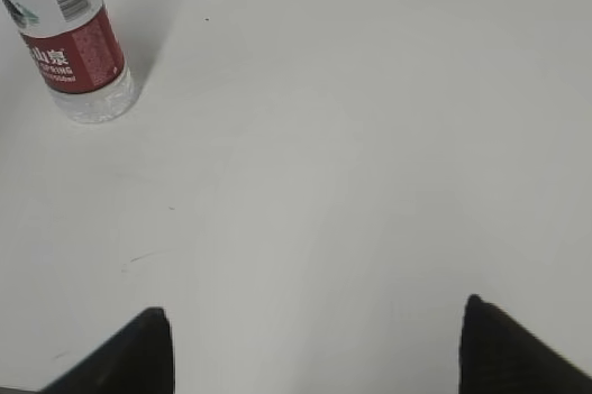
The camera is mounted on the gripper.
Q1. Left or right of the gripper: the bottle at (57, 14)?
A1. Looks like left.

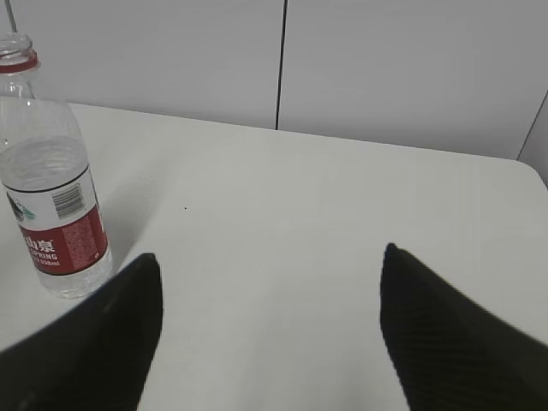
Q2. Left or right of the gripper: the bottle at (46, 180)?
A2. Looks like left.

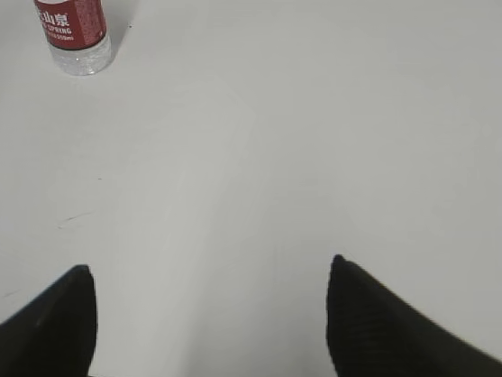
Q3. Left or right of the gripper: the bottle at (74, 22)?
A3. Looks like left.

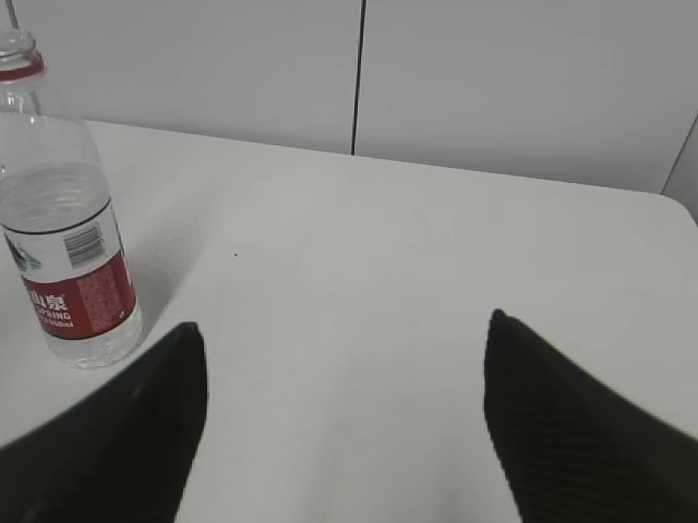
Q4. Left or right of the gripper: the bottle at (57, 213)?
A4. Looks like left.

